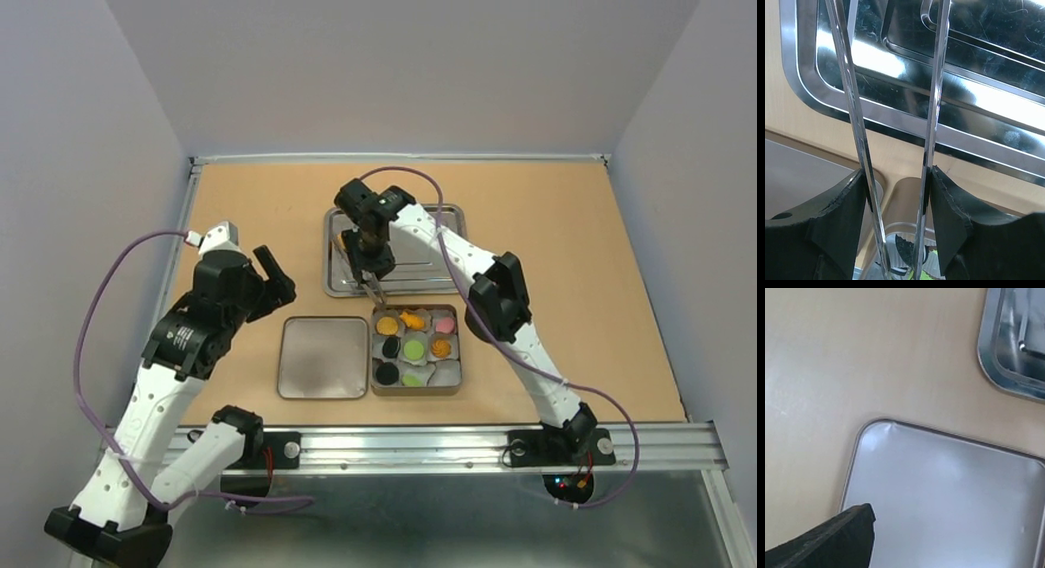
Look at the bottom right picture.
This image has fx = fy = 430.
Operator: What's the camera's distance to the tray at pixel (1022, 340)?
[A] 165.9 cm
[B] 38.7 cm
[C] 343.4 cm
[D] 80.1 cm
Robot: B
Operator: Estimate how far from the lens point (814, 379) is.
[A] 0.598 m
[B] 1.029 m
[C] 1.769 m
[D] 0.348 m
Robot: D
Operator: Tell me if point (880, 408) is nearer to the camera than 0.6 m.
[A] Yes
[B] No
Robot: A
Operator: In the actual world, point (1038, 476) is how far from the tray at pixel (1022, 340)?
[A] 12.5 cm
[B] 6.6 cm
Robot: A
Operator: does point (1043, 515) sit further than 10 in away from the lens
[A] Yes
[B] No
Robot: A
